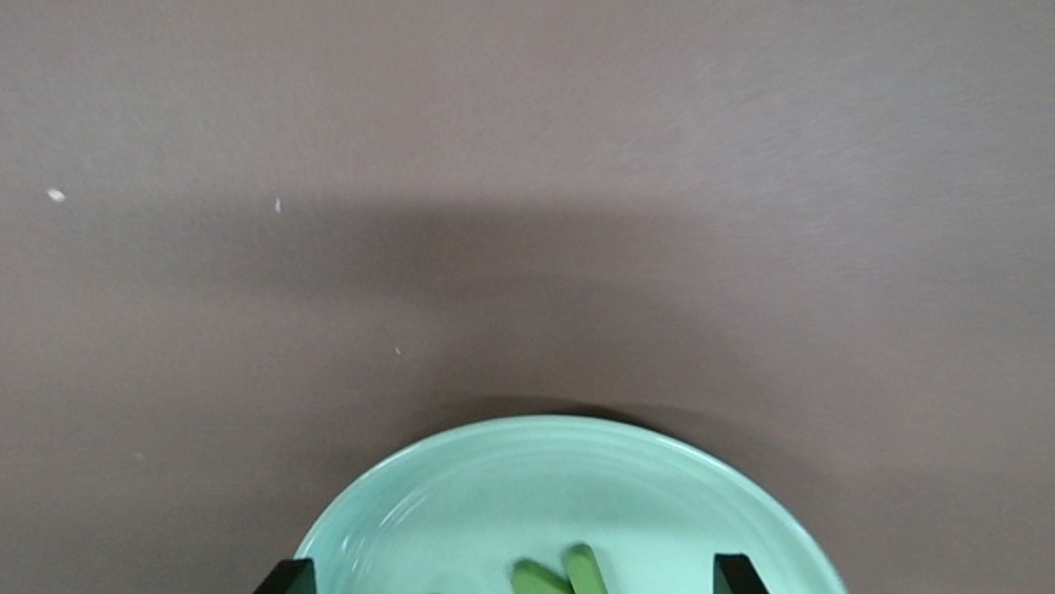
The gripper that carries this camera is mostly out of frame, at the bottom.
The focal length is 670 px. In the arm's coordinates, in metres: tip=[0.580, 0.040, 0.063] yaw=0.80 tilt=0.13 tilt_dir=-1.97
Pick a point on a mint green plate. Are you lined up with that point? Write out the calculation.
Mint green plate: at (479, 497)
Spot straight below the gripper: (548, 469)
Gap right in the image ≈ -0.024 m
Gap up in the image ≈ -0.011 m
Image right, in the arm's axes = (cos(yaw), sin(yaw)) = (cos(0.80), sin(0.80)) = (0.697, 0.717)
Image up, in the arm's axes = (-sin(yaw), cos(yaw)) = (-0.717, 0.697)
Move = gap right × image right + gap up × image up = -0.024 × (0.697, 0.717) + (-0.011) × (-0.717, 0.697) = (-0.009, -0.025) m
New position = tip + move = (0.580, 0.040) + (-0.009, -0.025) = (0.571, 0.015) m
Length of the move = √((-0.009)² + (-0.025)²) = 0.027 m
Lined up (within 0.02 m)? 0.027 ≥ 0.02, so no
